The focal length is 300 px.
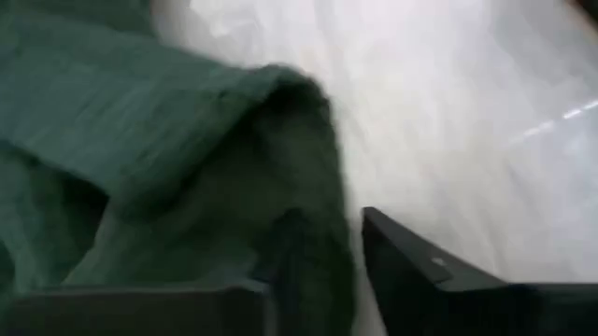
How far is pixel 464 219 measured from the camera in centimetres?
10.6

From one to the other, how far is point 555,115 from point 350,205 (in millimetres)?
78

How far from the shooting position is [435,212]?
0.357 feet

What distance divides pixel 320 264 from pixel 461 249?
0.164 feet

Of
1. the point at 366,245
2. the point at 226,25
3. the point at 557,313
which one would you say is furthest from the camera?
the point at 226,25

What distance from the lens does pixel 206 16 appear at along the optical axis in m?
0.153

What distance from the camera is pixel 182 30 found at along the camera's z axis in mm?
156

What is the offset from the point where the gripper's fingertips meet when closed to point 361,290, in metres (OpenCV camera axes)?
(0.011, 0.024, -0.002)

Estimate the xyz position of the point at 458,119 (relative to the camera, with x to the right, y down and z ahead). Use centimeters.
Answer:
(5.8, -1.9, 11.1)

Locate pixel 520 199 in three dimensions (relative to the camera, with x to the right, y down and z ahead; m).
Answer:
(0.074, 0.010, 0.102)

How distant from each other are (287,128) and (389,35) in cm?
5.9

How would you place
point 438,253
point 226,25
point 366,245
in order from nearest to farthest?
point 438,253 → point 366,245 → point 226,25

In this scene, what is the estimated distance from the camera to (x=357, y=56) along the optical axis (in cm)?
12.8

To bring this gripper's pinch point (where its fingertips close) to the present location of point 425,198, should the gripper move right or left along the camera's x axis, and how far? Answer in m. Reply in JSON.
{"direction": "right", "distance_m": 0.035}

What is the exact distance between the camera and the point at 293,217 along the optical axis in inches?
3.82

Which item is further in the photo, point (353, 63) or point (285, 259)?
point (353, 63)

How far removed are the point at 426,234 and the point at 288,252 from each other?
5.9 cm

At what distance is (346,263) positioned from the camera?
0.109 m

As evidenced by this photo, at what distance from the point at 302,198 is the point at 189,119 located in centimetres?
4.7

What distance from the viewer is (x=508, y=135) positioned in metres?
0.105

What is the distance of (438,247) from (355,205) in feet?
0.145

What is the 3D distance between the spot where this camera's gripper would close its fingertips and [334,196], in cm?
1.0

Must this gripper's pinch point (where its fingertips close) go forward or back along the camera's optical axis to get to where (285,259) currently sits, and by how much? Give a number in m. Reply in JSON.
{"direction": "back", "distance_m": 0.036}

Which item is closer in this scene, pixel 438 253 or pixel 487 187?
pixel 438 253

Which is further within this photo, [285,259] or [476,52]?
[476,52]

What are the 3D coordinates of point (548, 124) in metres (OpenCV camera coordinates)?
(0.086, -0.016, 0.104)

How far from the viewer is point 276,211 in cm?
11.2
